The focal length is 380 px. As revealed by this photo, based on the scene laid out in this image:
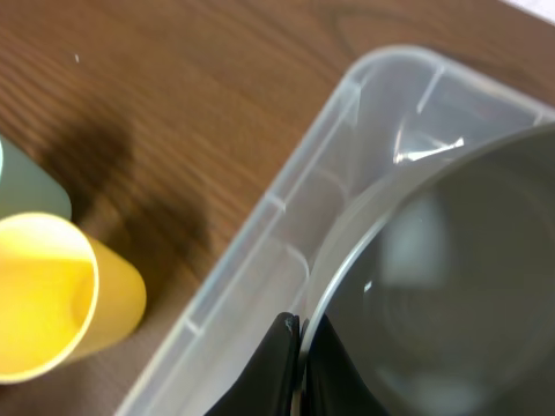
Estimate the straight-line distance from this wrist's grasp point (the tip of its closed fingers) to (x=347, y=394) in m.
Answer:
0.037

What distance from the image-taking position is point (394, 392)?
0.129 m

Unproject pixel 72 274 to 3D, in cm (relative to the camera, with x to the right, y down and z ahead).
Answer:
(-13.2, 4.3, 24.8)

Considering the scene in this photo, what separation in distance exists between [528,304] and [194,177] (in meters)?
0.228

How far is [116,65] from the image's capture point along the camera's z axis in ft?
1.069

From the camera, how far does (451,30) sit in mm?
313

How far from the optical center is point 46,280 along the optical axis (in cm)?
22.8

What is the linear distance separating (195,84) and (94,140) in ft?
0.303

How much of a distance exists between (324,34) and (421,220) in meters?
0.251

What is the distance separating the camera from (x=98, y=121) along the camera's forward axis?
31.0 centimetres

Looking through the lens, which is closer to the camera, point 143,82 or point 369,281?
point 369,281

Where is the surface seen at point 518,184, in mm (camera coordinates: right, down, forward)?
(81, -8, 121)

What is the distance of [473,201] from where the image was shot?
123 millimetres

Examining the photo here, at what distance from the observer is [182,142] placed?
0.299 metres

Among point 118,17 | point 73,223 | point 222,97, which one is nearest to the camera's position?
point 73,223

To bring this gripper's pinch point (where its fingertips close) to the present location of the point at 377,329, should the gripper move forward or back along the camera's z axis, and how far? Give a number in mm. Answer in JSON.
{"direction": "forward", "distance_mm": 35}

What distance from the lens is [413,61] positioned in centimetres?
30.5

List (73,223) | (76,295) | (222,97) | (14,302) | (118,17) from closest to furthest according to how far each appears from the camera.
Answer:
(14,302), (76,295), (73,223), (222,97), (118,17)

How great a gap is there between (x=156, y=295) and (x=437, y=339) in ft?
0.632

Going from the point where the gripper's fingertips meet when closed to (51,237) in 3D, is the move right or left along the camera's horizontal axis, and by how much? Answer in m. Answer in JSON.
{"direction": "left", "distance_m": 0.125}

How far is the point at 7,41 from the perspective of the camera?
1.123ft

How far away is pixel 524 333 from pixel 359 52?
9.94 inches

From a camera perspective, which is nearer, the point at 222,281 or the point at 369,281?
the point at 369,281

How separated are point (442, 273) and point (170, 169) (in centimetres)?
22.1

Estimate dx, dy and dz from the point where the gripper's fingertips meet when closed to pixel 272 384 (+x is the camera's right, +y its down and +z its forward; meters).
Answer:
(-0.006, -0.005, -0.033)

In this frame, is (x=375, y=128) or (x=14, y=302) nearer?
(x=14, y=302)

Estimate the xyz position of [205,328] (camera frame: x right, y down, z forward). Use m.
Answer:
(-0.048, 0.081, 0.254)
